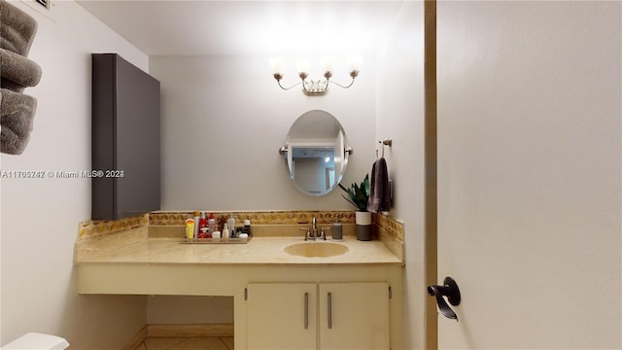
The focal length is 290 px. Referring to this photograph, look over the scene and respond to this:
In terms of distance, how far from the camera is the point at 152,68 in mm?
2191

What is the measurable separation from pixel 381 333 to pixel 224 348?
1.14 m

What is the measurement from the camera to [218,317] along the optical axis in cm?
217

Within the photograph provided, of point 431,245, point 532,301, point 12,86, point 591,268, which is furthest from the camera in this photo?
point 431,245

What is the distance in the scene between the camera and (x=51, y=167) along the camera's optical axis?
4.58ft

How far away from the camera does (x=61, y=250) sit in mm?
1461

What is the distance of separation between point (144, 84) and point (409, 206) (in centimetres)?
181

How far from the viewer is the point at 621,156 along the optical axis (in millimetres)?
295

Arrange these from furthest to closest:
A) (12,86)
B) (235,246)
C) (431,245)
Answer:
(235,246)
(431,245)
(12,86)

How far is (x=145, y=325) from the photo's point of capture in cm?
215

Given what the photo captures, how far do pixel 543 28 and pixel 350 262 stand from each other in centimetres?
132

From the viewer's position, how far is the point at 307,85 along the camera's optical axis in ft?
7.07

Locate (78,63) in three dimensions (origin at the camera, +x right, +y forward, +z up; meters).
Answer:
(-1.24, 1.55, 0.59)

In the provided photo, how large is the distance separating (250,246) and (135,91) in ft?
3.96

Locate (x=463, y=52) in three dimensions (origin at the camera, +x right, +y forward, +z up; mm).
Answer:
(326, 624, 264)

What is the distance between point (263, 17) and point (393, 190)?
4.11ft

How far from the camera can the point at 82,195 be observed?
62.5 inches

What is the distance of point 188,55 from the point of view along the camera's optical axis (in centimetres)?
219

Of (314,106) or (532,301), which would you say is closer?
(532,301)

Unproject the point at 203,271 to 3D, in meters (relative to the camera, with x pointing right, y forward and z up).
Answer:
(-0.57, 1.53, -0.51)

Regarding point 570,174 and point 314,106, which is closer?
point 570,174

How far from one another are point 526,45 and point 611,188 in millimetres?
241

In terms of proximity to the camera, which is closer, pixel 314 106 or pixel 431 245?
pixel 431 245
